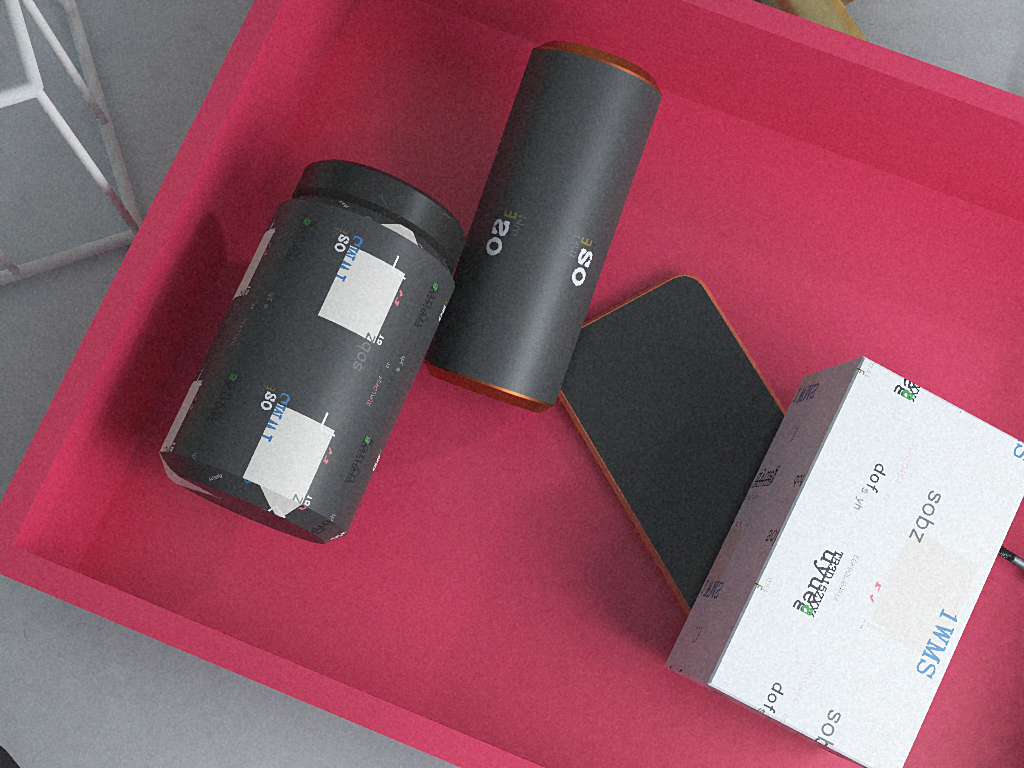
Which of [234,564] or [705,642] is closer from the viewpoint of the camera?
[705,642]

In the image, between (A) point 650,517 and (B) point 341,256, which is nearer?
(B) point 341,256

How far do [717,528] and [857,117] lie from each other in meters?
0.174

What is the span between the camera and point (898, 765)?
0.450m

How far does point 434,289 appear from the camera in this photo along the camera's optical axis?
0.484 meters

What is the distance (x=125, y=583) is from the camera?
0.527 metres

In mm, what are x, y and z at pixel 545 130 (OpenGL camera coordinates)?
(12, 93, -497)

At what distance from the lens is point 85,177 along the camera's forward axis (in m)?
0.574

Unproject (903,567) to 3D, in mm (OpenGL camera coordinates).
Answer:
(132, -62, -458)

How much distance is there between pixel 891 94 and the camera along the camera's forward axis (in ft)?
1.699

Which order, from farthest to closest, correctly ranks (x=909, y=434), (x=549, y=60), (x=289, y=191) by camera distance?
(x=289, y=191) > (x=549, y=60) > (x=909, y=434)

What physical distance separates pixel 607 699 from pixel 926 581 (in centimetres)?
13.1

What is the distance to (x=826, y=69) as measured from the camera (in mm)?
519

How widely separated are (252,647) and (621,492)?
158mm

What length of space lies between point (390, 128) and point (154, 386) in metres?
0.148

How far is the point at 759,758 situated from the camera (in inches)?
20.18

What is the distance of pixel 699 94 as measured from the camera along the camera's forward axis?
0.575m
